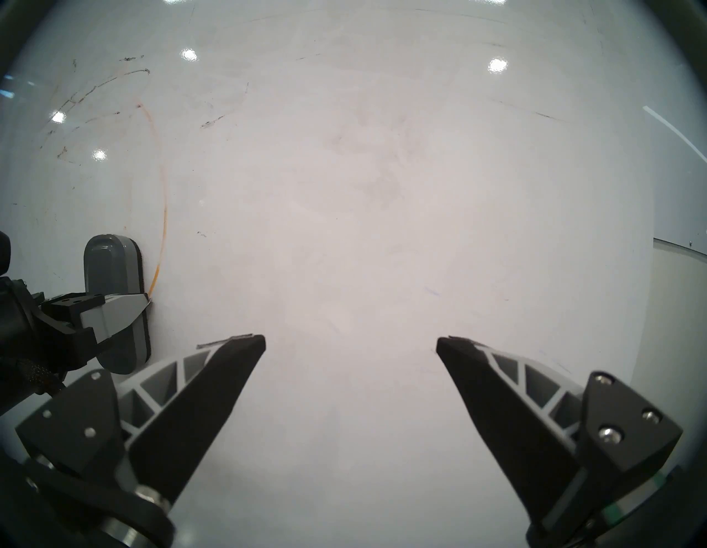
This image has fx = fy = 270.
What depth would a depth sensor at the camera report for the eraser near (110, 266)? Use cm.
20.2 centimetres

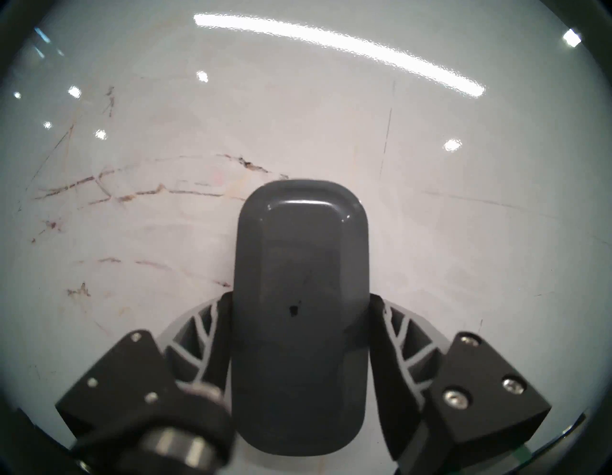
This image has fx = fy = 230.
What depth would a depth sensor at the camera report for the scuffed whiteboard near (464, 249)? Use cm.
12.6 centimetres

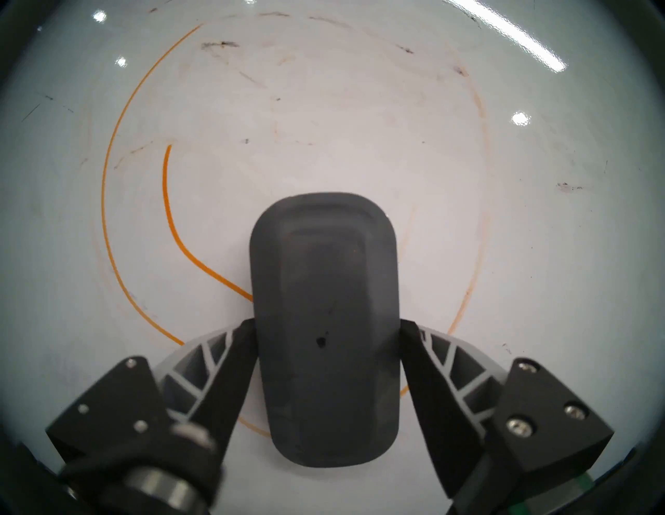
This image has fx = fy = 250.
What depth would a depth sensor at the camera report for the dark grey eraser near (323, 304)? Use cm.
9.1 centimetres

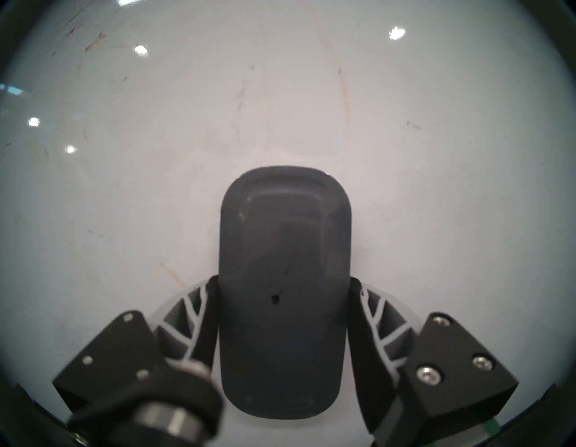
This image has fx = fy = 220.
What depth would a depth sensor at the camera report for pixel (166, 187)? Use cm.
11.9 centimetres

